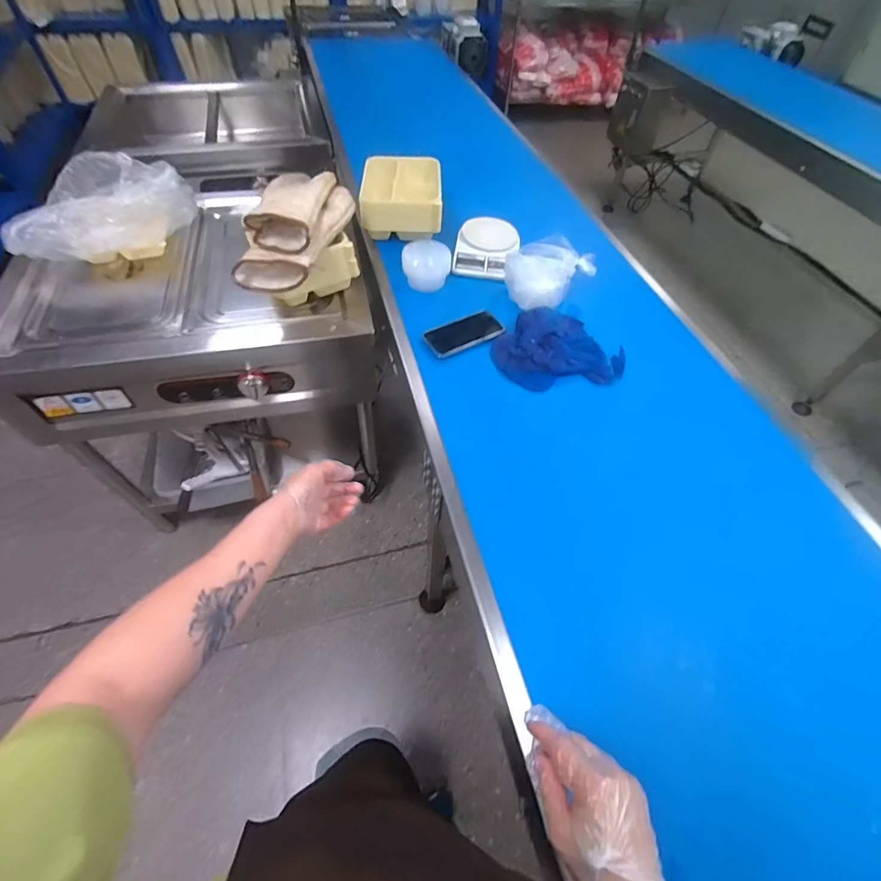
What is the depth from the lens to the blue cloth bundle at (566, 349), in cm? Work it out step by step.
Edges: (490, 354), (625, 355)
Physical size parallel to the image plane: about 26.4 cm
Apparent size = sqrt((625 - 490)^2 + (355 - 354)^2) = 135 px
Focal length: about 440 px
Depth = focal length * physical size / apparent size = 440 * 26.4 / 135 = 86.0 cm
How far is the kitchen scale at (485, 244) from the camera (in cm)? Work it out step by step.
Edges: (454, 247), (519, 247)
Physical size parallel to the image plane: about 15.4 cm
Apparent size = 519 - 454 = 65 px
Depth = focal length * physical size / apparent size = 440 * 15.4 / 65 = 104.2 cm
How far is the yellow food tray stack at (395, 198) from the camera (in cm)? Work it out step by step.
Edges: (400, 156), (400, 240)
Physical size parallel to the image plane: about 20.1 cm
Apparent size = 240 - 156 = 84 px
Depth = focal length * physical size / apparent size = 440 * 20.1 / 84 = 105.3 cm
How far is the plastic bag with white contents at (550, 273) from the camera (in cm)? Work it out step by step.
Edges: (504, 272), (596, 272)
Physical size parallel to the image plane: about 19.1 cm
Apparent size = 596 - 504 = 92 px
Depth = focal length * physical size / apparent size = 440 * 19.1 / 92 = 91.3 cm
